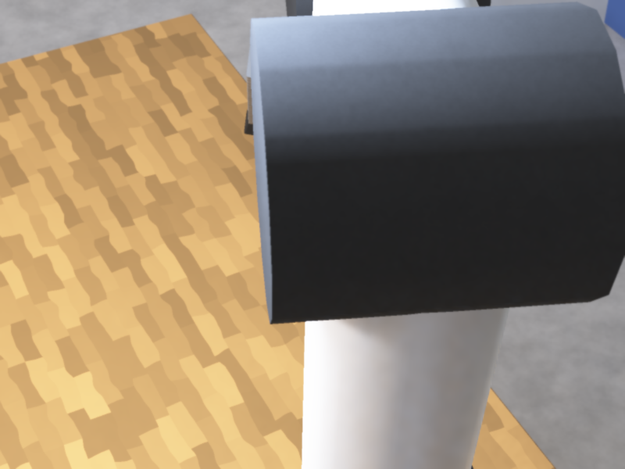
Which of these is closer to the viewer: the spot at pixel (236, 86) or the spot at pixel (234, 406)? the spot at pixel (234, 406)
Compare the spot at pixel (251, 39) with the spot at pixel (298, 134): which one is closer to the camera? the spot at pixel (298, 134)
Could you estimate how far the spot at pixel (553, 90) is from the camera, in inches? 15.5 inches
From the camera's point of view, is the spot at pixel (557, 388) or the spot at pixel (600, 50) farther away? the spot at pixel (557, 388)
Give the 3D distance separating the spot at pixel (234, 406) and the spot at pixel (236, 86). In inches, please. 16.5 inches
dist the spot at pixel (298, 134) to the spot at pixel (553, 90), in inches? 3.2 inches
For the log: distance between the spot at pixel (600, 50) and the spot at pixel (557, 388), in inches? 70.1 inches
